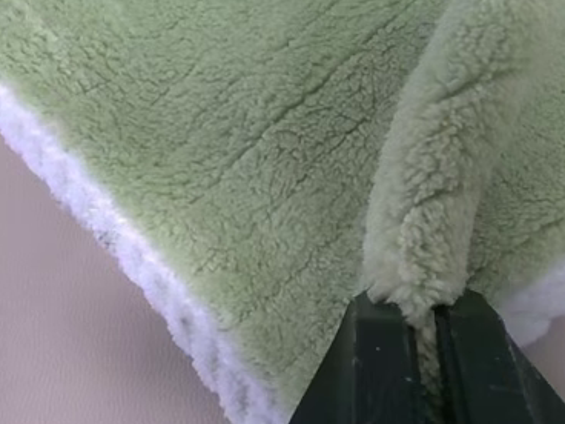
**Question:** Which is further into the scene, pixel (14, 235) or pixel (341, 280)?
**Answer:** pixel (14, 235)

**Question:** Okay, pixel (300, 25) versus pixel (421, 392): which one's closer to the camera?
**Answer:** pixel (421, 392)

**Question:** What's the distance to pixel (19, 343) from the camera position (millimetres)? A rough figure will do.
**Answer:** ~119 millimetres

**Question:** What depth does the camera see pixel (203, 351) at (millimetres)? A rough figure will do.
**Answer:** ~104 millimetres

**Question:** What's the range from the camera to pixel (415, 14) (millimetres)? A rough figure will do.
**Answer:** ~116 millimetres

